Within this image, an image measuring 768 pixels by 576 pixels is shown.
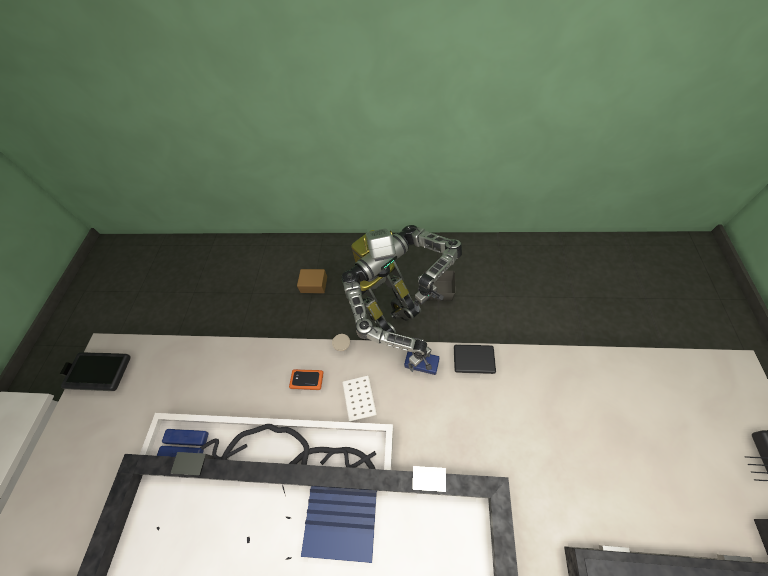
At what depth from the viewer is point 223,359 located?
2.170m

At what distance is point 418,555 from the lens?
151.8 cm

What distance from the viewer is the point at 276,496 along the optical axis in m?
1.673

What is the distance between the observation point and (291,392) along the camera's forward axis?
6.669 feet

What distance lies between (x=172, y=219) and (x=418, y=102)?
2.621 meters

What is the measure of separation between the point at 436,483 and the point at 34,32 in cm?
334.8

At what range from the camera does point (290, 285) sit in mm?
3329

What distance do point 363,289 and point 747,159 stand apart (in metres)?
2.879

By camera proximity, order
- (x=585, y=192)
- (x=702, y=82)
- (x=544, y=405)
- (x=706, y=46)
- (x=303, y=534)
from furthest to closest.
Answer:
(x=585, y=192) > (x=702, y=82) > (x=706, y=46) > (x=544, y=405) > (x=303, y=534)

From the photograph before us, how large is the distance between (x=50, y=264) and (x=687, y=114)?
5.206 m

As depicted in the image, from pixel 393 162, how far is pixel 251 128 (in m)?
1.059

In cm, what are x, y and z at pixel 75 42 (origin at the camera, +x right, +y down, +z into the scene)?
(-186.1, -148.1, 223.5)

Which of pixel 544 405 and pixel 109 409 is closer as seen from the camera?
pixel 544 405

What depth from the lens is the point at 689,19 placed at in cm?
193.9

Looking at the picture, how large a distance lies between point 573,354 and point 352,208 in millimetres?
2131

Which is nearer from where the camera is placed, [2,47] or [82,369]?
[82,369]

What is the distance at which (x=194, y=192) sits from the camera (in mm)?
3261

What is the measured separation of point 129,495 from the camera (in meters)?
1.688

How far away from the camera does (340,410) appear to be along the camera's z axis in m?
1.960

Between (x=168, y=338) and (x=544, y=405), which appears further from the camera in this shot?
(x=168, y=338)

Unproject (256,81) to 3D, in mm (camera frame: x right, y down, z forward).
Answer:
(-816, -1321, 2370)

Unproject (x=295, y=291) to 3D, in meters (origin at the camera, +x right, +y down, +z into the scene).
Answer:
(-0.786, 0.031, 3.290)

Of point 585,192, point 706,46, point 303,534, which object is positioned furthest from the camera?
point 585,192
